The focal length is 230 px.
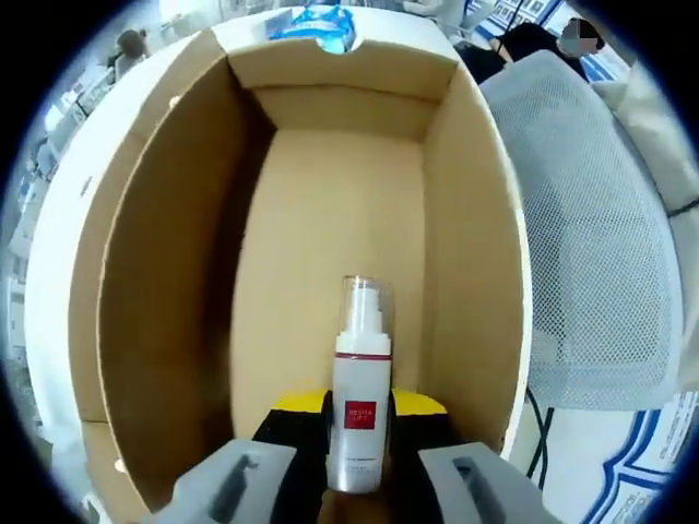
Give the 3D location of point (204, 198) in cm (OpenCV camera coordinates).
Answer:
(-9.4, -5.2, 10.8)

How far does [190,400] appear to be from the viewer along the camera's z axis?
0.316ft

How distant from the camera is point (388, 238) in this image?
154 millimetres

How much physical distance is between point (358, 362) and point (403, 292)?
64 millimetres

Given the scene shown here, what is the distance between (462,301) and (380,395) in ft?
0.192

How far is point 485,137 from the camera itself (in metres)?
0.078

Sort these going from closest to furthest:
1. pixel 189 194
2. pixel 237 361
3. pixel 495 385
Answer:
pixel 495 385
pixel 189 194
pixel 237 361

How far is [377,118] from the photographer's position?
148 millimetres

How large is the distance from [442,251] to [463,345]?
58mm

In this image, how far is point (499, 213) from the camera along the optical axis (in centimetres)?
7.4

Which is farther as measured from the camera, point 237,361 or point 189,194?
point 237,361

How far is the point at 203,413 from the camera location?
0.106 metres

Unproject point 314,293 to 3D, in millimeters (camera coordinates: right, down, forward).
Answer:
(-29, 6, 142)

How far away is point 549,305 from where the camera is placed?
0.567 ft

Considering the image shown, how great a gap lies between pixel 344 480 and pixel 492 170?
0.159 metres

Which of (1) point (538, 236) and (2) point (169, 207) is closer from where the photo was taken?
(2) point (169, 207)

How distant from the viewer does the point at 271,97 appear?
11.8 centimetres
